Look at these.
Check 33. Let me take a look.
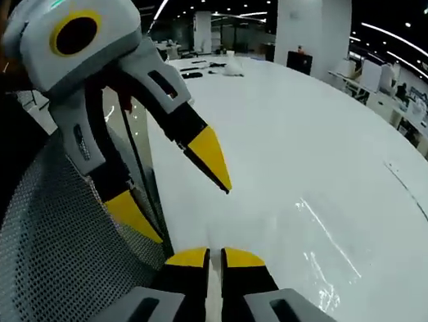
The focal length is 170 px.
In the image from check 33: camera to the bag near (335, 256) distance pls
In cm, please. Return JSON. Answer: {"estimate_cm": 17}
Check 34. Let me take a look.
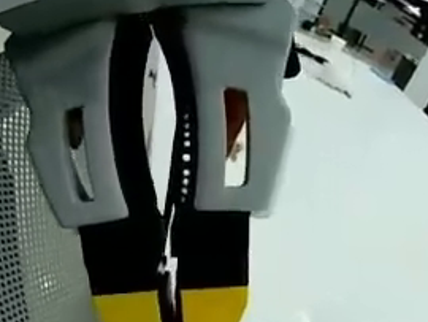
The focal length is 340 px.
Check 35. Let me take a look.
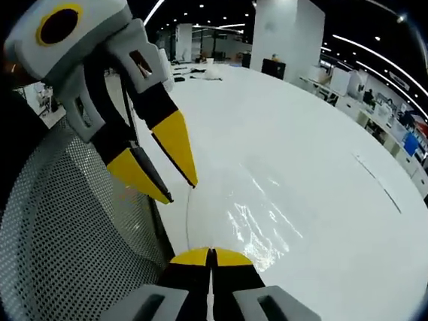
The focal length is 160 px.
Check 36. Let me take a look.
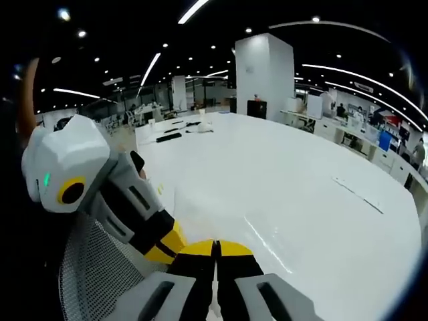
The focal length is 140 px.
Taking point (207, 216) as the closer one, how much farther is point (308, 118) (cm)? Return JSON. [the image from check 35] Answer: {"estimate_cm": 33}
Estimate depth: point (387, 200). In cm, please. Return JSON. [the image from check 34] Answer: {"estimate_cm": 47}
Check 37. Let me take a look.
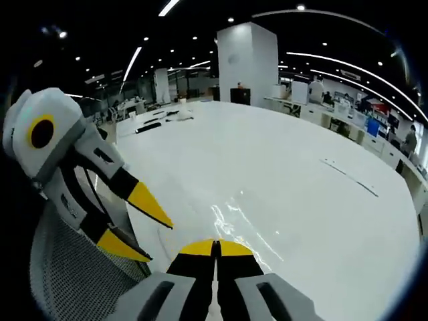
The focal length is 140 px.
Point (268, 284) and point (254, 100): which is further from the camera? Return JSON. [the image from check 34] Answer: {"estimate": "point (268, 284)"}
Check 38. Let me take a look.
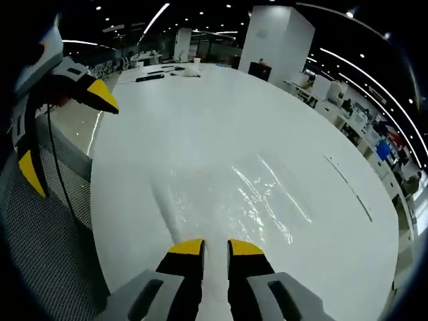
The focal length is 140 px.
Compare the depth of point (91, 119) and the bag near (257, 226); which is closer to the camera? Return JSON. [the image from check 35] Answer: {"estimate": "point (91, 119)"}
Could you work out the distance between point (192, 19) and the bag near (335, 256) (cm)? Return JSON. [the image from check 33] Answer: {"estimate_cm": 635}
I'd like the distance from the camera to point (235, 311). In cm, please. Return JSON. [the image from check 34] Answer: {"estimate_cm": 9}
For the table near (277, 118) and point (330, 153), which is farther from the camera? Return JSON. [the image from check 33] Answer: {"estimate": "table near (277, 118)"}
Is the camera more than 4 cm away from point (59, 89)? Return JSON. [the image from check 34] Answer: {"estimate": true}
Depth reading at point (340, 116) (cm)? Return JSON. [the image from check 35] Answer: {"estimate_cm": 69}
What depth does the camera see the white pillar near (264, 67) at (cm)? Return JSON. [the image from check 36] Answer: {"estimate_cm": 193}
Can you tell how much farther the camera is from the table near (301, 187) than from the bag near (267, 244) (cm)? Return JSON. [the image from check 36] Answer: {"estimate_cm": 14}
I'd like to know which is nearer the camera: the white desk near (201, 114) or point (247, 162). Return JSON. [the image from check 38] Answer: {"estimate": "point (247, 162)"}
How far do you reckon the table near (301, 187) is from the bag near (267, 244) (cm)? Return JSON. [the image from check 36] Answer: {"estimate_cm": 24}
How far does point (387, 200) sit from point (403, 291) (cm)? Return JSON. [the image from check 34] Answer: {"estimate_cm": 18}
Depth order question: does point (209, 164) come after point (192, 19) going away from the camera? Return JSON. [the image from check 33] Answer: {"estimate": false}
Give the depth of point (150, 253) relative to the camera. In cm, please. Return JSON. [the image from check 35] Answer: {"estimate_cm": 16}
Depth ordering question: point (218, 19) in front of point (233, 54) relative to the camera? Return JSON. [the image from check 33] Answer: {"estimate": false}
